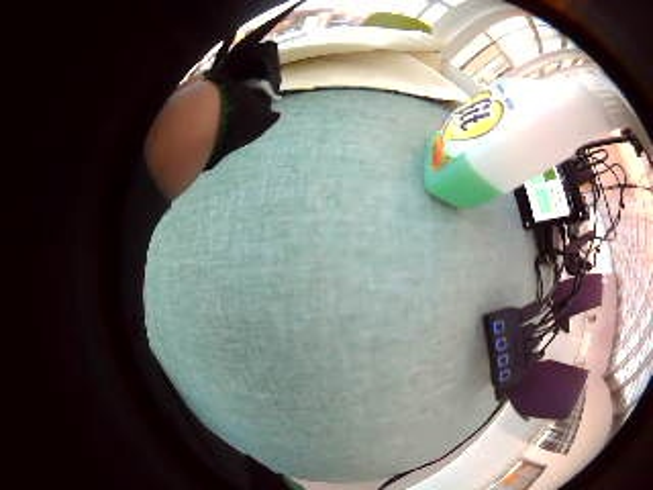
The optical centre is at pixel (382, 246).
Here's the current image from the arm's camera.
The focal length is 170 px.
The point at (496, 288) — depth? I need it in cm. 15.5 cm, roughly.
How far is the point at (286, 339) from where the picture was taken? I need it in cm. Roughly 8.9 cm.
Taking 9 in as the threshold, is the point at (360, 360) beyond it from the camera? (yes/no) No.
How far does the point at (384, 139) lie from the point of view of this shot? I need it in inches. It's about 5.1 in away.
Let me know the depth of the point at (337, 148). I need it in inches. The depth is 4.5 in.
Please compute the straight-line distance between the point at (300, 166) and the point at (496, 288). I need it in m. Around 0.222 m.
